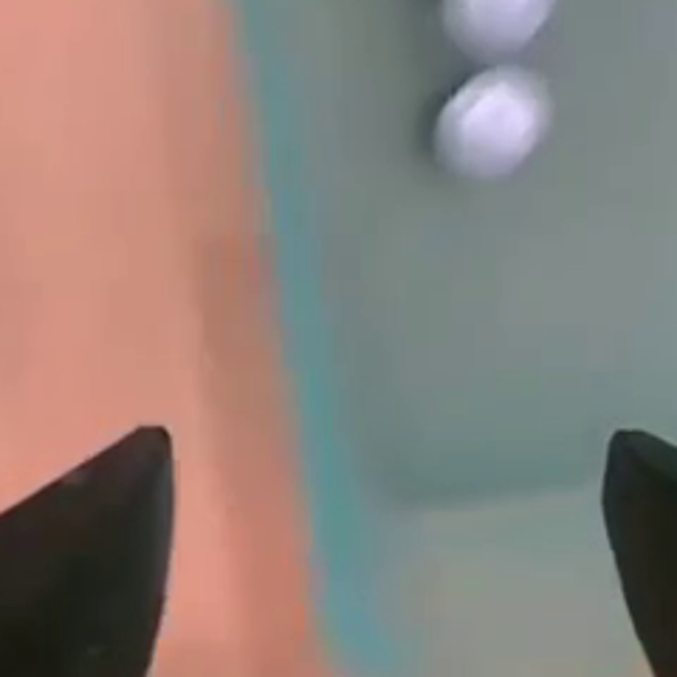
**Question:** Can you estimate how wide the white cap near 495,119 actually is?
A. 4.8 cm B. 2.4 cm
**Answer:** B

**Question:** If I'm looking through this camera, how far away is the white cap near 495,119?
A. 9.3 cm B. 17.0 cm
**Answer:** B

